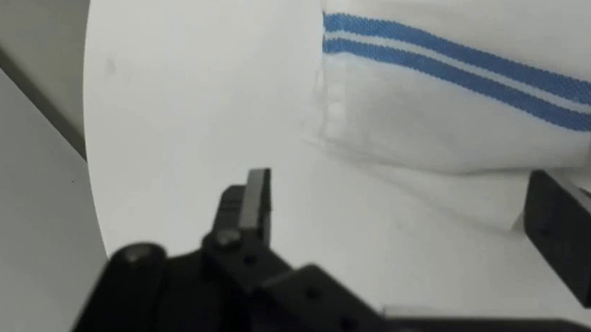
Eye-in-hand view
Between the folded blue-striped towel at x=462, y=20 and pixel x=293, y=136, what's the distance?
Approximately 19.0 cm.

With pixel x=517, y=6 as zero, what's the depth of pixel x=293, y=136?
Approximately 18.4 cm.

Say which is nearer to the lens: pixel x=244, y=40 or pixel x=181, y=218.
Pixel x=244, y=40.

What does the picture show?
A close view from a black gripper over a white, blue-striped cloth on a white surface.

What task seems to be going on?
The gripper seems to be handling or folding a striped cloth.

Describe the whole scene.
A white cloth with two blue stripes lies on a white surface with a curved edge. Black gripper parts reach in from the bottom and right of the view. Beyond the curved edge on the left are plain grey areas.

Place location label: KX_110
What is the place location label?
KX_110

